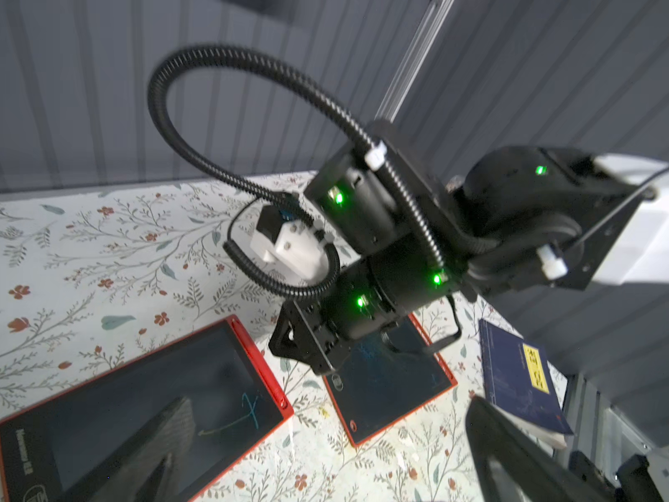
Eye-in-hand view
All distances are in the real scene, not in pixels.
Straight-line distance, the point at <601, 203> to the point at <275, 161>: 62.3 cm.
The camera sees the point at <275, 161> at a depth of 67.0 cm.
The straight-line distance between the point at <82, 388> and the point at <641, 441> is 90.7 cm.
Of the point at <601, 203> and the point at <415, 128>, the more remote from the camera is the point at <415, 128>.
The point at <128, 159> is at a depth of 45.6 cm.
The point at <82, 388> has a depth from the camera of 26.4 cm.
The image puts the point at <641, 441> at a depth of 55.7 cm.
